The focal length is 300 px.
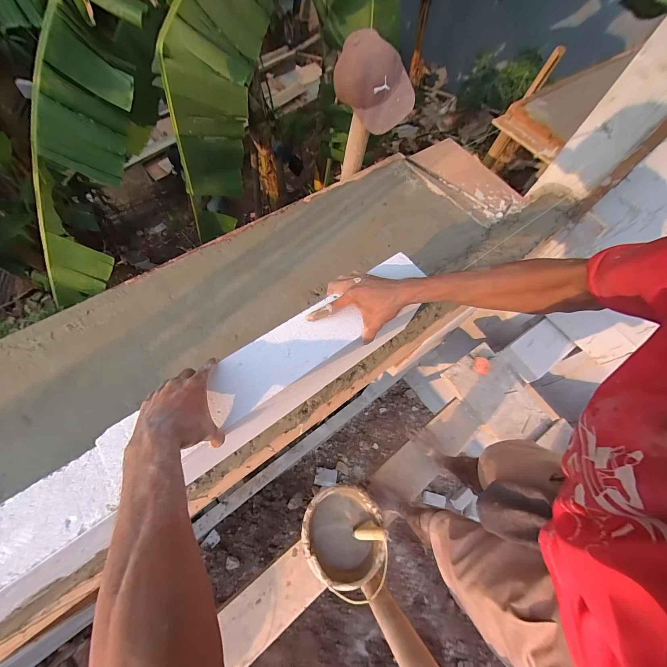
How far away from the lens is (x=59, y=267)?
4.289 ft

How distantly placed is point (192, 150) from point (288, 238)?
862 millimetres

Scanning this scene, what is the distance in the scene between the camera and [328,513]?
3.494 ft

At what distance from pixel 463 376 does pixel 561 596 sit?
111.6 centimetres

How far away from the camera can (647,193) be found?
3.546 ft

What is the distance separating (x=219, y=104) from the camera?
1.218 metres

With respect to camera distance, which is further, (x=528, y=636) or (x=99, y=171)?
(x=99, y=171)

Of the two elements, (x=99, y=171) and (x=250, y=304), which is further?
(x=99, y=171)

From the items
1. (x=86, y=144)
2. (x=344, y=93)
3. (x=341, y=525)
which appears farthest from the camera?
(x=86, y=144)

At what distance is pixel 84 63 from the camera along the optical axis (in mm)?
1102

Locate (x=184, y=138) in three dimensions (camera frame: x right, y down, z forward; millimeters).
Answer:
(-658, -863, 1313)

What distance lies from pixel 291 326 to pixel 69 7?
1.548m

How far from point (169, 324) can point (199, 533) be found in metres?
2.279

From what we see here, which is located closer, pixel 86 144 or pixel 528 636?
pixel 528 636

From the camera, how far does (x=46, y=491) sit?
0.411m

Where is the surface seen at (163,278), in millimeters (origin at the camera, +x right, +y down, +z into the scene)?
(-477, -155, 832)

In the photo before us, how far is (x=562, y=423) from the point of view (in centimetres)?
139.0

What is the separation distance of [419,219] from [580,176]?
61.7 centimetres

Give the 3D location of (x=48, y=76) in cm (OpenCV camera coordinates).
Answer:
(-100.5, -90.7, 105.1)

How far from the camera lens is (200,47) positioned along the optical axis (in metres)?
1.030

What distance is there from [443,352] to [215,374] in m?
2.262

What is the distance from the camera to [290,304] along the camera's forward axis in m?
0.822

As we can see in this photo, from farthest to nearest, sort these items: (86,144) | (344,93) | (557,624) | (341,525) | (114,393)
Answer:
(86,144), (341,525), (344,93), (114,393), (557,624)
